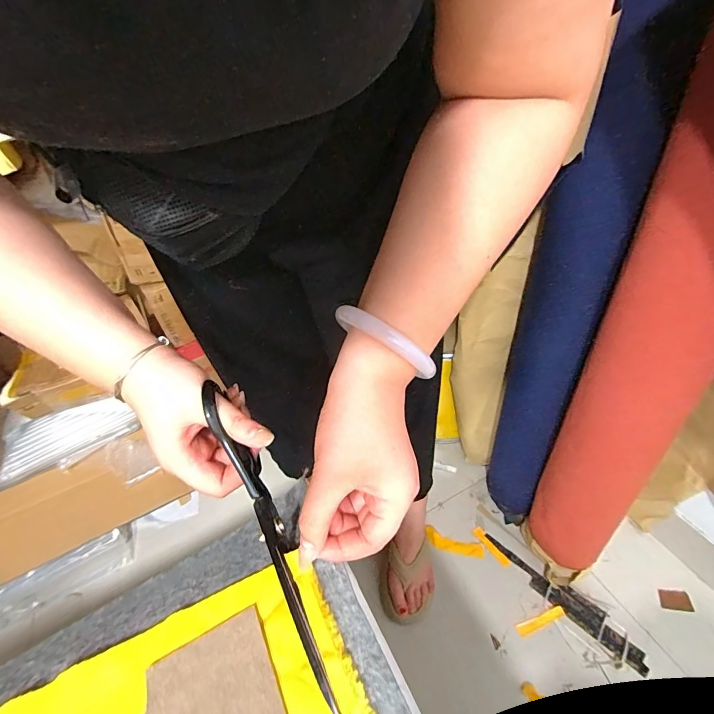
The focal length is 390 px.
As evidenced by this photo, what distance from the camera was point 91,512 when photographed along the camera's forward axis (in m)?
1.294

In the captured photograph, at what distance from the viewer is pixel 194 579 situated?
29.5 centimetres

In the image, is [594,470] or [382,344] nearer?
[382,344]

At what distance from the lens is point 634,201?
511 millimetres

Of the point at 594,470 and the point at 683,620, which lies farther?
the point at 683,620

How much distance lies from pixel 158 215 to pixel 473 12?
27.3 cm

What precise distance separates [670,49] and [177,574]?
74.8 centimetres

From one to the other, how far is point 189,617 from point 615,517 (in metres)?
0.753

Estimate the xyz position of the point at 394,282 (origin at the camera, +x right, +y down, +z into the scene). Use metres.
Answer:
(0.025, -0.050, 0.258)

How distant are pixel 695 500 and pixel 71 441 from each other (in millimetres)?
1520

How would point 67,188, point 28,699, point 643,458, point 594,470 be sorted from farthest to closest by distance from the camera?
point 594,470 > point 643,458 > point 67,188 > point 28,699

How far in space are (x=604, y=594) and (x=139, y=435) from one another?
1.232 metres

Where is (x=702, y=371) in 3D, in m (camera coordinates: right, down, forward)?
(0.454, 0.019, 0.509)

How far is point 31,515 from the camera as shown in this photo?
1.140 meters

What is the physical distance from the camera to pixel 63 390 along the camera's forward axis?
3.361ft

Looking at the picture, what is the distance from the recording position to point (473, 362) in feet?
3.042

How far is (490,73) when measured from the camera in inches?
9.12

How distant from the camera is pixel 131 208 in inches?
13.11

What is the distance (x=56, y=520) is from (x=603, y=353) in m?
1.516

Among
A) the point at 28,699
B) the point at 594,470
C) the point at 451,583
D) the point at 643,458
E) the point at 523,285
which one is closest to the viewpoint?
the point at 28,699

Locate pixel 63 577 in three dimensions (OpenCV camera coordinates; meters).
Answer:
(-0.740, 0.556, 0.976)

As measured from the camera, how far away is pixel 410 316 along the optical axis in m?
0.257

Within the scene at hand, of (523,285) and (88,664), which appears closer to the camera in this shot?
(88,664)
